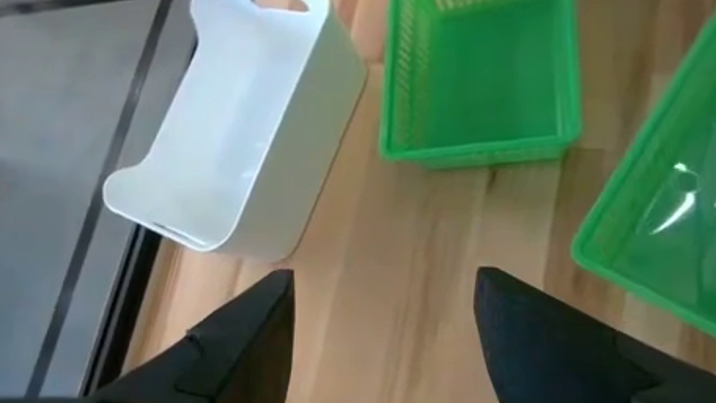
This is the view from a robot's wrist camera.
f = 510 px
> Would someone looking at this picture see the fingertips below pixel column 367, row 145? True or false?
true
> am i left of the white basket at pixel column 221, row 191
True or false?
false
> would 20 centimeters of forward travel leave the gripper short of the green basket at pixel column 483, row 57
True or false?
true
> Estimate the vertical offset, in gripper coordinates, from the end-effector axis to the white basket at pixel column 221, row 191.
3.3 inches down
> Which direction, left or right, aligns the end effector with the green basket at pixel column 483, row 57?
right
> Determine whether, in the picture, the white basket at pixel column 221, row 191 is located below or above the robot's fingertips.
above
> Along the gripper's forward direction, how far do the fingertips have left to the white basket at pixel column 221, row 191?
approx. 12.7 inches
